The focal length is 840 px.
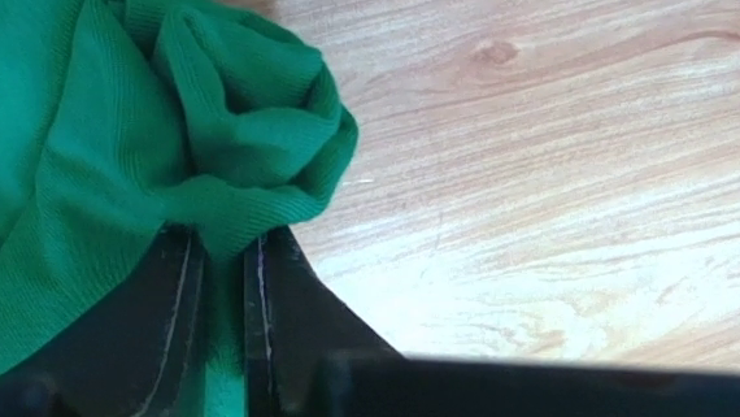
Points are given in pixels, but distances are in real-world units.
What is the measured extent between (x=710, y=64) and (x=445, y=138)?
61 mm

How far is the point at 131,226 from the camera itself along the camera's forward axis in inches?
5.56

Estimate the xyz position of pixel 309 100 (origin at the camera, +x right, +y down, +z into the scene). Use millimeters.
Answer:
(-11, -19, 146)

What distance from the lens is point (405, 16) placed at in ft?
0.54

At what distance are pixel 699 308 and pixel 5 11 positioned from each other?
195 mm

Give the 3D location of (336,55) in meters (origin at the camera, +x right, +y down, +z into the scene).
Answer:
(-0.007, -0.031, 0.167)

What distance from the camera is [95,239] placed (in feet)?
0.47

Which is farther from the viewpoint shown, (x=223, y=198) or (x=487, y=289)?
(x=487, y=289)

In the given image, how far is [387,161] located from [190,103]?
61 millimetres

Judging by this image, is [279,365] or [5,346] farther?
[5,346]

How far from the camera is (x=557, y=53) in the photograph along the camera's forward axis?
0.597 feet

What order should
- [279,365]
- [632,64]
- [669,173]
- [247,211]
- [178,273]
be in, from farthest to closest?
[669,173]
[632,64]
[247,211]
[178,273]
[279,365]

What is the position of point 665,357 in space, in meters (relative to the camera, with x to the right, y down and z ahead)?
(0.080, 0.040, 0.254)

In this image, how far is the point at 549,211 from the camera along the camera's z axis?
0.21 meters

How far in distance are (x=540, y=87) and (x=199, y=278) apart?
0.10m

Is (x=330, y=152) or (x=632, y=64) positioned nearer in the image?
(x=330, y=152)

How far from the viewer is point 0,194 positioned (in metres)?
0.15

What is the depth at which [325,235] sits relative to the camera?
0.633ft

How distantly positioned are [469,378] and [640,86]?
0.17 m

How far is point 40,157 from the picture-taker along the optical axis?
0.15m

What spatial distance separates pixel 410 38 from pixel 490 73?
0.02m

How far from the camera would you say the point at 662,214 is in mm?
220

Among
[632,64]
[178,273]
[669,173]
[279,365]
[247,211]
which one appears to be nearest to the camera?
[279,365]
